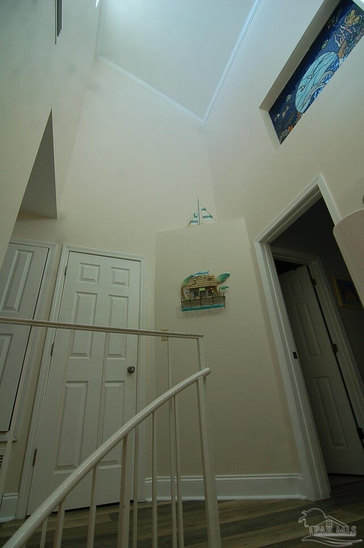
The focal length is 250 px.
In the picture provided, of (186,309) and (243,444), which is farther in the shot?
(186,309)

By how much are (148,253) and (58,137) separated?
4.59 feet

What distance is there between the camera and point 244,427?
212 centimetres

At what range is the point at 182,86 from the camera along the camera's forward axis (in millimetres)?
4594

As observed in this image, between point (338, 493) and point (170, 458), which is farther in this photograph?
point (338, 493)

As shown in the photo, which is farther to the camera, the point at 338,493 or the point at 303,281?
the point at 303,281

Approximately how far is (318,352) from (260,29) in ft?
13.6

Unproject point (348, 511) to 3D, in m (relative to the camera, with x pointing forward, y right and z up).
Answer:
(1.56, 1.02, -1.45)

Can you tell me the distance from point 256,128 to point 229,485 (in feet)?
11.9

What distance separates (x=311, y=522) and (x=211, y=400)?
97cm

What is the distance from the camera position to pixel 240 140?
3418mm

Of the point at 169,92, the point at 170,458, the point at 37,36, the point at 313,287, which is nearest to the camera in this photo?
the point at 170,458

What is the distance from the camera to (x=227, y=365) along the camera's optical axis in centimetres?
232

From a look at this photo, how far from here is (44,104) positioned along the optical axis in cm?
167

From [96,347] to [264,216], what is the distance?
2.09 m

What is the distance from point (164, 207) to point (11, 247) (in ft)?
6.05

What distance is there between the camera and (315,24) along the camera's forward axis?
2443 mm

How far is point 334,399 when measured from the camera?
8.35 feet

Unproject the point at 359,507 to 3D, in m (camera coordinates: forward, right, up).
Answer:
(1.61, 1.12, -1.48)

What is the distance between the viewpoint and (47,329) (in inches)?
86.7

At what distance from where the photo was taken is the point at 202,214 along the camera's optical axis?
3459 millimetres

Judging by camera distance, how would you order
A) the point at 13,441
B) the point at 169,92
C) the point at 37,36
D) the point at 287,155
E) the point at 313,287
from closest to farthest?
the point at 37,36 < the point at 13,441 < the point at 287,155 < the point at 313,287 < the point at 169,92

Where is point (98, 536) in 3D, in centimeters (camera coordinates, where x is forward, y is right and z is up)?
(139, -46, -144)
